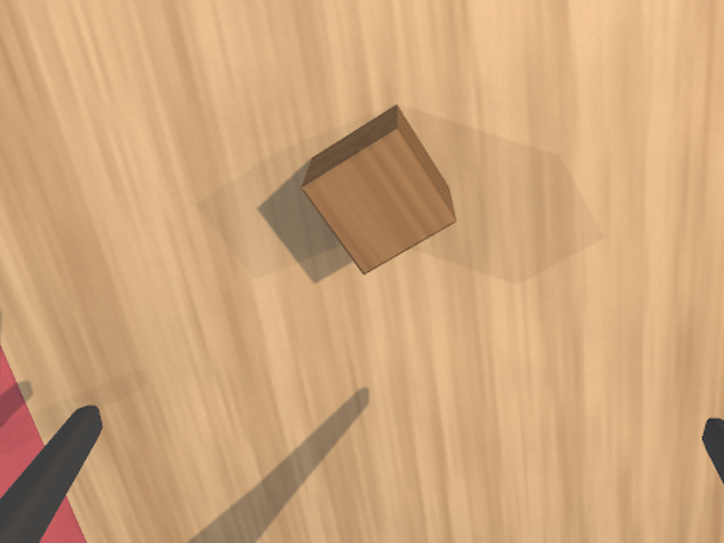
Input: Which object has the greater depth, the spot at (465, 421) or the spot at (551, 16)? Tell me briefly.
Output: The spot at (465, 421).
Input: Which object has the greater depth, the spot at (269, 13) or the spot at (539, 304)? Tell me briefly.
Output: The spot at (539, 304).
Input: Which object has the greater depth, the spot at (151, 381) or the spot at (506, 73)? Tell me briefly.
Output: The spot at (151, 381).
